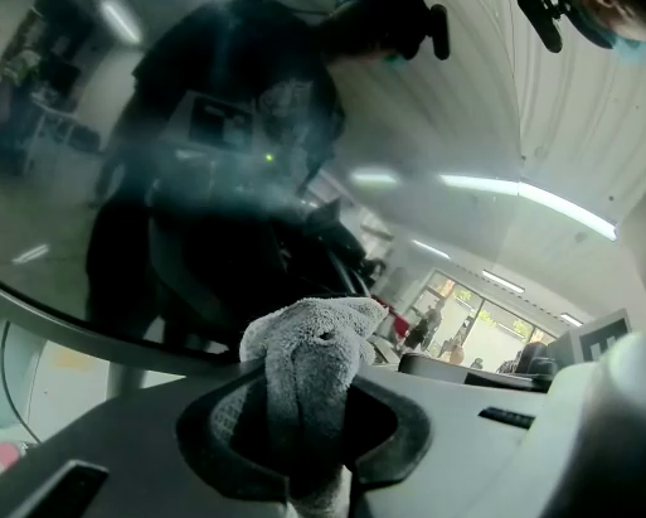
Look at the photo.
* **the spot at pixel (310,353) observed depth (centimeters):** 7.7
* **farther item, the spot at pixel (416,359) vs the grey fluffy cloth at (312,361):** spot at pixel (416,359)
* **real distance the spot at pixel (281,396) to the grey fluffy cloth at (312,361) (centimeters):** 2.6
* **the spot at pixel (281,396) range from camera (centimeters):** 7.6
